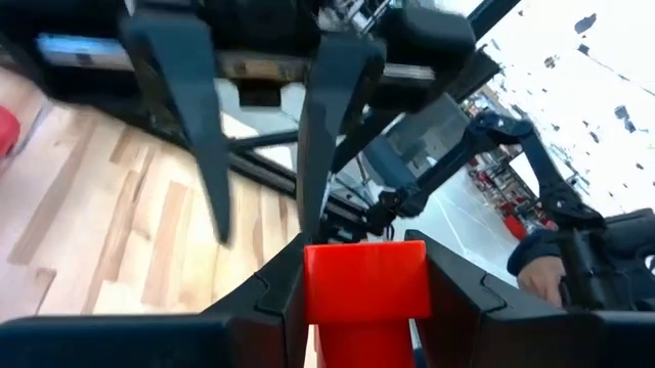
Where along the depth axis is point (x=425, y=223), counting from the camera?
a: 761 cm
b: 371 cm
b: 371 cm
distance camera the small red plastic block at pixel (x=365, y=286)
a: 1 cm
b: 2 cm
c: 4 cm
d: 8 cm
d: 8 cm
Would point (x=346, y=97) be more than 9 cm from the camera in this shot?
a: Yes
b: No
a: Yes
How far away does point (x=187, y=54) sit from the point where this was shot?
a: 80 cm
b: 42 cm
c: 22 cm
d: 12 cm
d: 12 cm
does point (x=296, y=290) exceed 13 cm in distance from the camera
a: No
b: Yes
a: No
I'd like the distance from the camera to point (x=249, y=147).
a: 63 cm
b: 39 cm
a: 63 cm
Find the distance between point (x=208, y=123) and the camera.
a: 27 cm
b: 18 cm
c: 12 cm
c: 12 cm
How far apart are the small red plastic block at pixel (x=365, y=286) and point (x=249, y=147) in real space, point to point?
a: 32 cm
b: 59 cm
b: 59 cm
